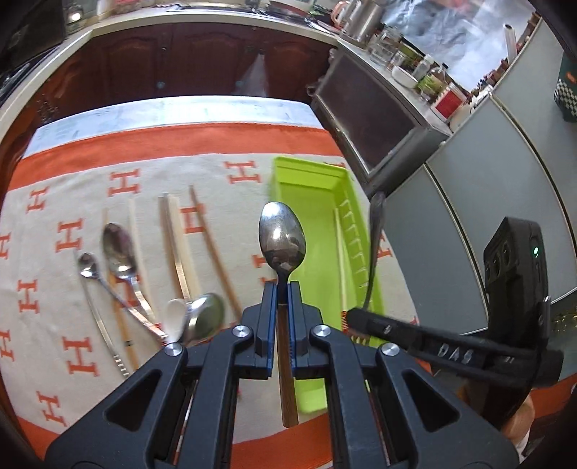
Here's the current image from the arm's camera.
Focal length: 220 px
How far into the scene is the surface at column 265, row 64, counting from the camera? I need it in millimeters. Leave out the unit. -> 802
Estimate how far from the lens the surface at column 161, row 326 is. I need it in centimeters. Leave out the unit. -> 18.7
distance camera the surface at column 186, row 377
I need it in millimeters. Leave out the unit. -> 61
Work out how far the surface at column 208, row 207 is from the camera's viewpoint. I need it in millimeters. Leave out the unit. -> 269
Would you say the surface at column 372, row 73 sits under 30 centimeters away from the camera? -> No.
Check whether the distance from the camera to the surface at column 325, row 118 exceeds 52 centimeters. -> Yes.
